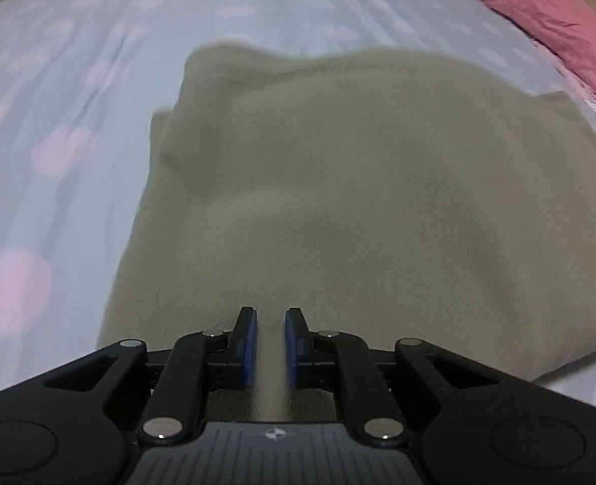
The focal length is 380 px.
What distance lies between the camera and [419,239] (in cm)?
18.4

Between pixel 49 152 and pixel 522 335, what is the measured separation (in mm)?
411

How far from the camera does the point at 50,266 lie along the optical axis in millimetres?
231

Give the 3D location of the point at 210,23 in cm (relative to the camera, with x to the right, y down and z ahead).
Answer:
(-14.1, -35.8, 52.6)

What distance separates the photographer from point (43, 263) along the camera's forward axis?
0.759 ft

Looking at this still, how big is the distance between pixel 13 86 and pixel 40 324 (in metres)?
0.394

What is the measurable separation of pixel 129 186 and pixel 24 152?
14.5 centimetres

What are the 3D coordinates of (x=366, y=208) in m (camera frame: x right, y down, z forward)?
(0.035, -0.017, 0.188)

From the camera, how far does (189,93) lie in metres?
0.248

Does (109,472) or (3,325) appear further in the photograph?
(3,325)

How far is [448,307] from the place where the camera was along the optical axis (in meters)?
0.171

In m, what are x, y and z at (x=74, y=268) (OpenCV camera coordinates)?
(-0.160, 0.020, 0.235)

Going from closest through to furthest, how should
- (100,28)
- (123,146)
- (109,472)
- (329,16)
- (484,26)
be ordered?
(109,472), (123,146), (100,28), (329,16), (484,26)

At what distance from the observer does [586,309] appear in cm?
18.2

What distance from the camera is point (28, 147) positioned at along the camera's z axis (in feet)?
0.998

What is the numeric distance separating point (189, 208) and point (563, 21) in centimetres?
110.6

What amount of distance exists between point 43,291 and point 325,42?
51.4cm

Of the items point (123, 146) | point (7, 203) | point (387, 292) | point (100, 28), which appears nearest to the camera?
point (387, 292)

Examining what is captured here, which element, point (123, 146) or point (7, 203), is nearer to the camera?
point (7, 203)

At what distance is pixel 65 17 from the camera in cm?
54.1

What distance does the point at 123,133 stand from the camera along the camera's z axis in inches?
12.96

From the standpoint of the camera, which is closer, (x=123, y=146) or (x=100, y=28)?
(x=123, y=146)

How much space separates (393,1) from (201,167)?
0.811 m
